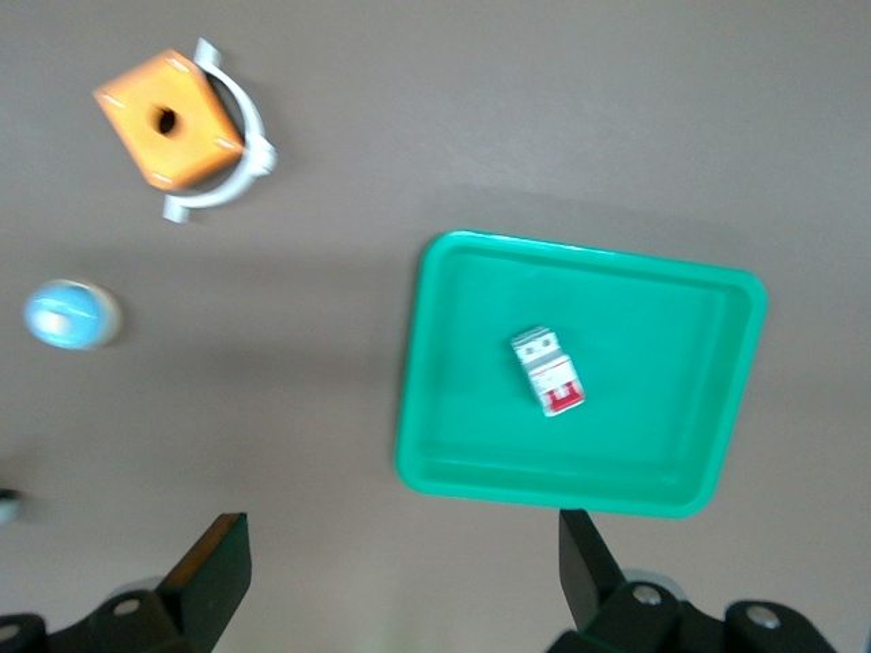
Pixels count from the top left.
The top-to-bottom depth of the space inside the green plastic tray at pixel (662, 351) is 2.5cm.
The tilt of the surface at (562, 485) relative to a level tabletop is 53°.
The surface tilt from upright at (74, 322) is 66°.
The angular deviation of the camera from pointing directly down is 14°.
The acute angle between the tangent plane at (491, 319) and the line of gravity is 90°.
